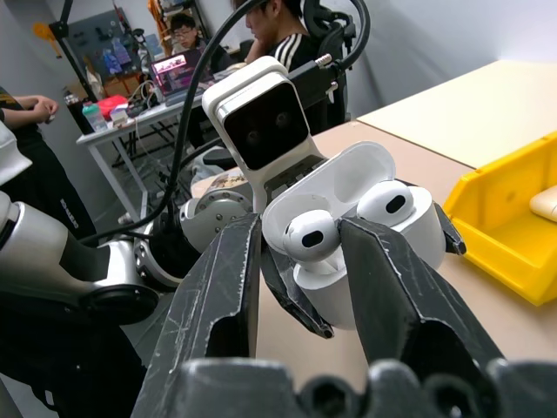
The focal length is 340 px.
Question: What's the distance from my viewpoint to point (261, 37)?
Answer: That's 112.9 cm.

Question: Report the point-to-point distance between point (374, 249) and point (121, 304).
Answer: Estimated: 27.4 cm.

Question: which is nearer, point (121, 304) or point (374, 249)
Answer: That would be point (374, 249).

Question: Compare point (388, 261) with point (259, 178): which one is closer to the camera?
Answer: Point (388, 261) sits closer.

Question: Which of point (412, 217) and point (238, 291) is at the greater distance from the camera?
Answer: It would be point (412, 217).

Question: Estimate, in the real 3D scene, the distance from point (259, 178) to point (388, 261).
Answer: 12.5 cm or so.

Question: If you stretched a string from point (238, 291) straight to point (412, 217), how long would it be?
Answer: Approximately 8.0 cm.

